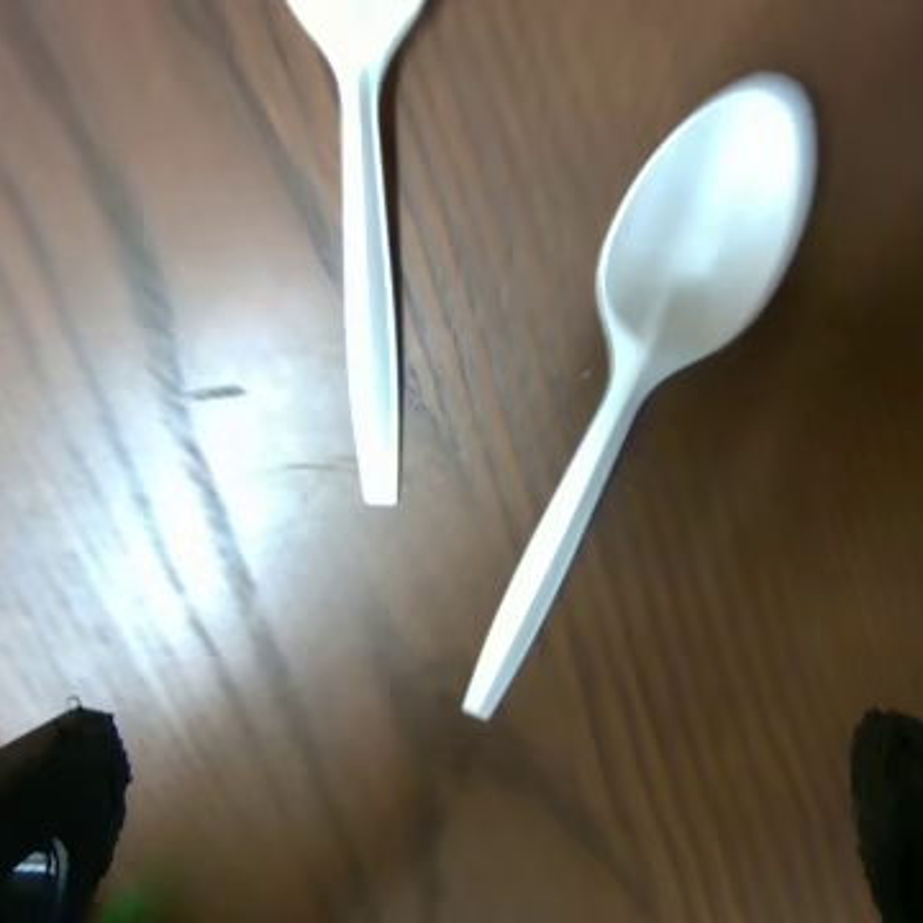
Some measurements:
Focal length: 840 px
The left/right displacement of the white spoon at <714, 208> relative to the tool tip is 2.0 in right.
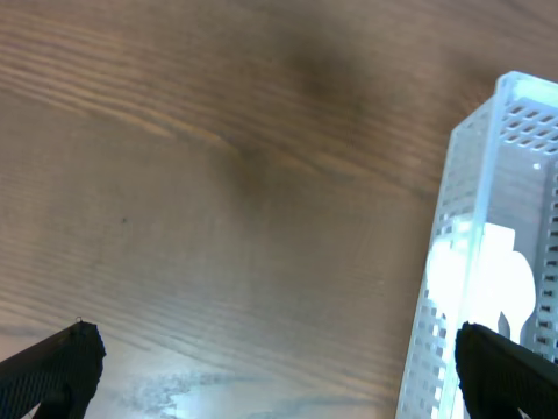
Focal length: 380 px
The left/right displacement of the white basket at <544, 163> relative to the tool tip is 10.3 in right.
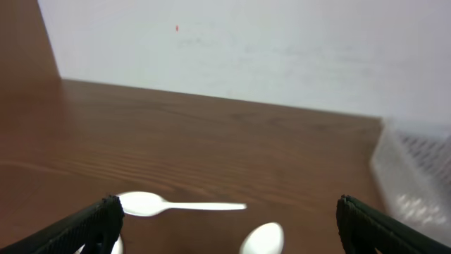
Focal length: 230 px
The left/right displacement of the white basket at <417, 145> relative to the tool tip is 10.9 in right.
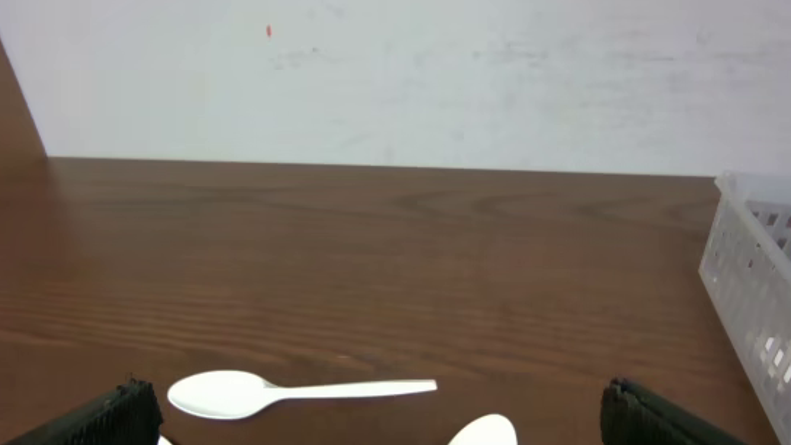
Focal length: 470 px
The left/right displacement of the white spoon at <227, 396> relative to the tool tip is 3.6 in left.
